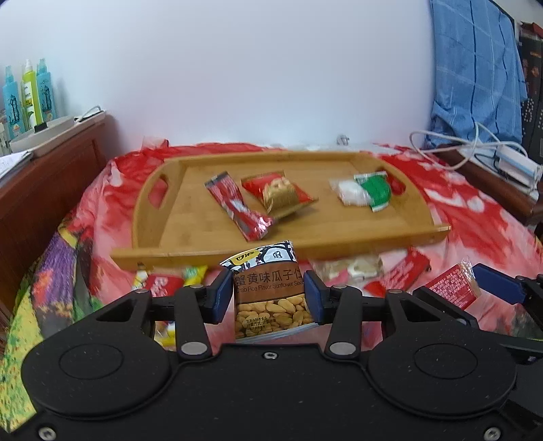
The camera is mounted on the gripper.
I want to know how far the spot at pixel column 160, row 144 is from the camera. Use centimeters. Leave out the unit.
60.1
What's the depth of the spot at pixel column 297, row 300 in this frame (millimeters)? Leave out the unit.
135
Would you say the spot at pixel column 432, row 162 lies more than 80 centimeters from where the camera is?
Nope
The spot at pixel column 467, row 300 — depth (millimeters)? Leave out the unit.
140
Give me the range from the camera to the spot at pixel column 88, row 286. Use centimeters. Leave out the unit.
19.8
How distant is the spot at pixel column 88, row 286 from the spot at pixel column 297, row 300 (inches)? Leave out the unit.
8.2
